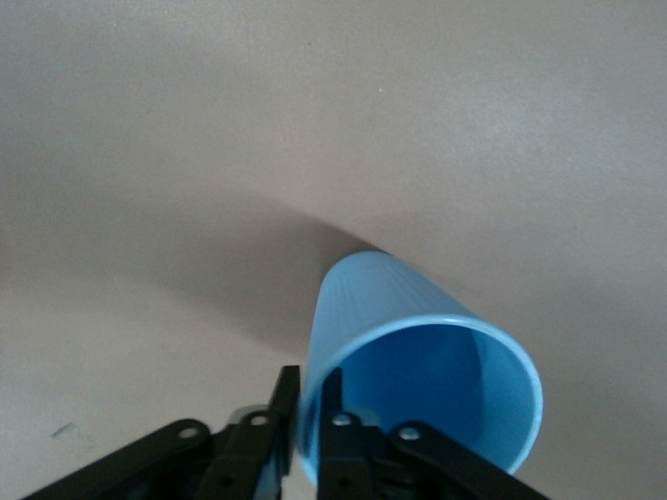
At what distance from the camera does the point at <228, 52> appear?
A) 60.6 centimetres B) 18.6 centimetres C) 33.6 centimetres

B

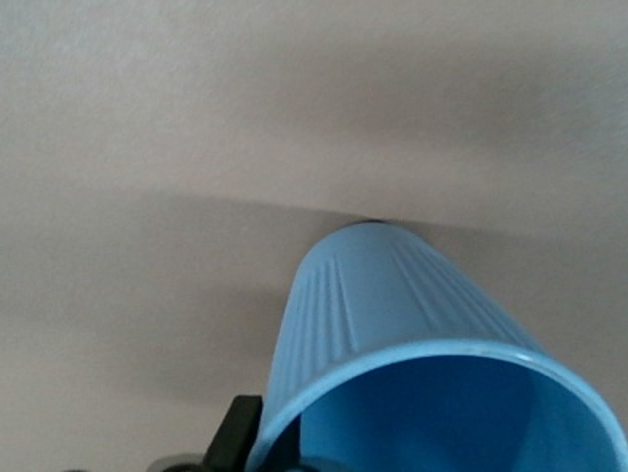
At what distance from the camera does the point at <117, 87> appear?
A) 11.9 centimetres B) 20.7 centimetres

B

